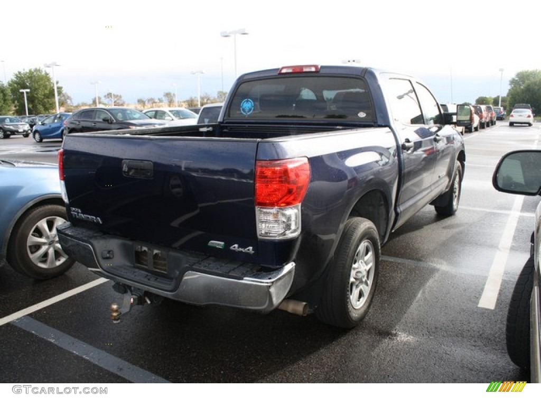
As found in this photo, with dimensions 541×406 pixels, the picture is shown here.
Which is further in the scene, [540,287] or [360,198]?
[360,198]

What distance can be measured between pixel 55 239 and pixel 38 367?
5.66 feet

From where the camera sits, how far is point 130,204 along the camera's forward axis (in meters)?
2.95

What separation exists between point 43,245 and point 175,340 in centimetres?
190

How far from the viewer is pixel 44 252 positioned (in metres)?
4.35

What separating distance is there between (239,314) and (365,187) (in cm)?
145

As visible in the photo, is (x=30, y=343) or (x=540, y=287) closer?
(x=540, y=287)

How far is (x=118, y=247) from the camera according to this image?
3.07 m

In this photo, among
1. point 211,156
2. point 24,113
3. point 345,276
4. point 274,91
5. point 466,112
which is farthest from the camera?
point 24,113

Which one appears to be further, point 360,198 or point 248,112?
point 248,112

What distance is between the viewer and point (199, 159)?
2.60 meters

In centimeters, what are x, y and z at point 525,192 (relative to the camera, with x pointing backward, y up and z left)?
(-243, 6, -135)

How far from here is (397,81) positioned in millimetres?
4488

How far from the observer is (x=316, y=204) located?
2.69 m

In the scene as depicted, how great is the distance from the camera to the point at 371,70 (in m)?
4.02

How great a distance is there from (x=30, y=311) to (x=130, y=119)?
1497 centimetres

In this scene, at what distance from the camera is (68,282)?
14.5 ft

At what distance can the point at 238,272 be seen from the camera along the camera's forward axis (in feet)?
8.40

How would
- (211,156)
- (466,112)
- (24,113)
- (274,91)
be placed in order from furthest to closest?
(24,113)
(466,112)
(274,91)
(211,156)

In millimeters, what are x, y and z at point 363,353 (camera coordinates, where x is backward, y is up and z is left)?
(-3078, -1010, -624)

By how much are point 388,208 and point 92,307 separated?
8.57 feet

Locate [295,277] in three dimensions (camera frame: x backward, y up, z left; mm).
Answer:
(-2695, -438, -147)

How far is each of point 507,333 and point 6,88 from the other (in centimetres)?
7772
